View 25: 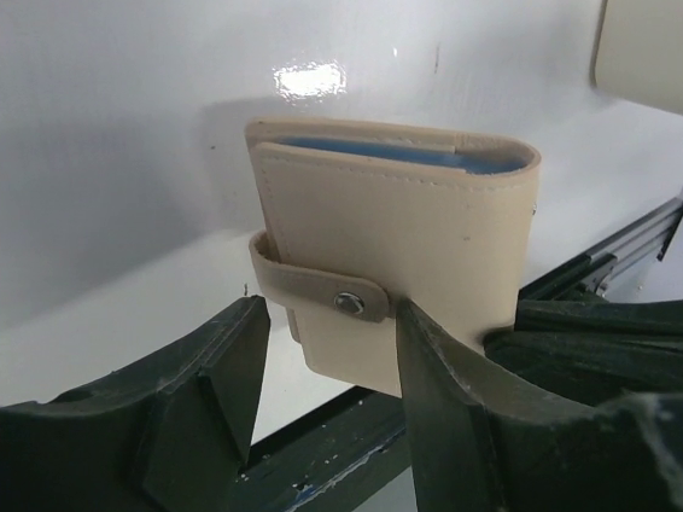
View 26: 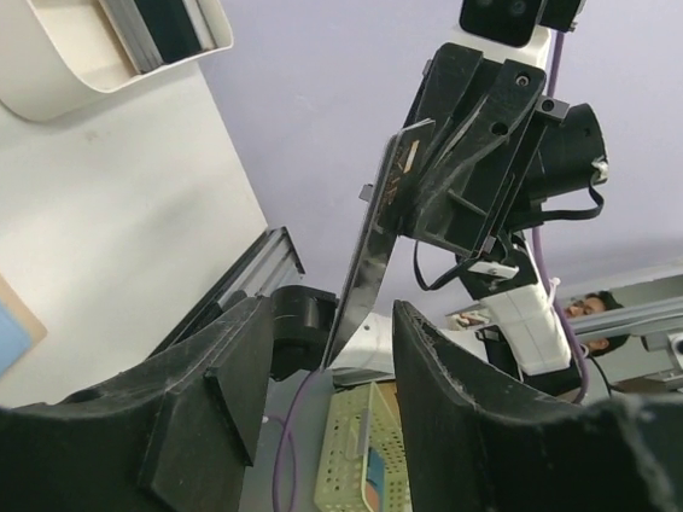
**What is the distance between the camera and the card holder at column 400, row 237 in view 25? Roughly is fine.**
124 millimeters.

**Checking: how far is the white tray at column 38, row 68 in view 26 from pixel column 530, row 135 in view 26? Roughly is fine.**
345 millimeters.

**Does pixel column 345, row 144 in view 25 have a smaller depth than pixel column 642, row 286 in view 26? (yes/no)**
Yes.

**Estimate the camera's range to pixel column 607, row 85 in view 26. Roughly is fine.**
676 millimeters.

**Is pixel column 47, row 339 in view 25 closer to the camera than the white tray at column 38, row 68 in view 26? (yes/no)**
Yes.

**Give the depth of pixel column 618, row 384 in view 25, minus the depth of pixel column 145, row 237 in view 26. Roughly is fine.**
-367 millimeters.

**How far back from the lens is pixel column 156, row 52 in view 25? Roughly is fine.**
135 millimeters.

